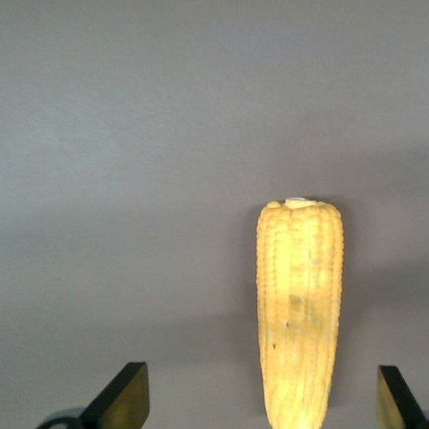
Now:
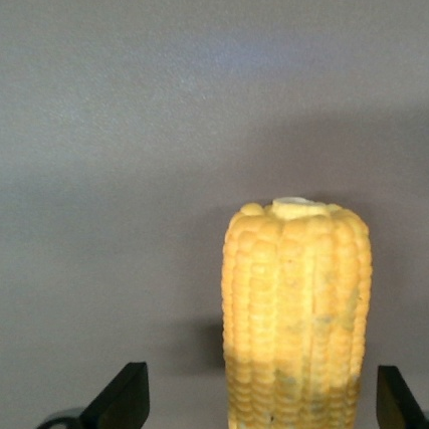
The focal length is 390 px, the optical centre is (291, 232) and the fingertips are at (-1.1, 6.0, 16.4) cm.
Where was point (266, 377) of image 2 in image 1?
[284, 299]
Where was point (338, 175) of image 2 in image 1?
[323, 184]
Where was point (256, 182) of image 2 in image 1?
[274, 190]
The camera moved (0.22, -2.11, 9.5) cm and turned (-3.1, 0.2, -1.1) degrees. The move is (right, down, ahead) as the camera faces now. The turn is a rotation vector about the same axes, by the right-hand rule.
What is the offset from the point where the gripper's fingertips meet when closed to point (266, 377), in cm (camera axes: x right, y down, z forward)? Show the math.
In image 1: (284, 299)
Lens distortion: small
With the camera's turn undone = (284, 299) rotated by (3.1, -0.2, 1.1) degrees = (282, 277)
Parallax in y = 277 - 377 = -100 px
Pixels from centre = 277 - 232 = 45 px
Depth = (focal length * move down - pixels from centre * move ahead) / parallax = (390 * (-2.11) - 45 * 9.5) / (-100) = (-822.9 - 427.5) / (-100) = -1250.4 / (-100) = 12.5 cm
Right of the camera = (x - centre x) * depth / focal length = (266 - 291) * 12.5 / 390 = -0.8 cm
Down from the camera = (y - centre y) * depth / focal length = (377 - 232) * 12.5 / 390 = 4.6 cm
From the fingertips = (right, down, depth) - fingertips = (-0.8, 4.6, 12.5) - (-1.1, 6.0, 16.4) = (0.3, -1.4, -3.9) cm
Between the fingers? maybe
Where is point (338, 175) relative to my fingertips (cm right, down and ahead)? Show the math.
In image 1: (323, 184)
Lens distortion: small
With the camera's turn undone = (323, 184) rotated by (3.1, -0.2, 1.1) degrees = (323, 163)
Parallax in x = 323 - 338 = -15 px
Pixels from centre = 323 - 291 = 32 px
Depth = (focal length * move right - pixels from centre * move ahead) / parallax = (390 * 0.22 - 32 * 9.5) / (-15) = (85.8 - 304) / (-15) = -218.2 / (-15) = 14.5 cm
Right of the camera = (x - centre x) * depth / focal length = (338 - 291) * 14.5 / 390 = 1.7 cm
Down from the camera = (y - centre y) * depth / focal length = (175 - 232) * 14.5 / 390 = -2.1 cm
From the fingertips = (right, down, depth) - fingertips = (1.7, -2.1, 14.5) - (-1.1, 6.0, 16.4) = (2.8, -8.1, -1.9) cm
Between the fingers? no
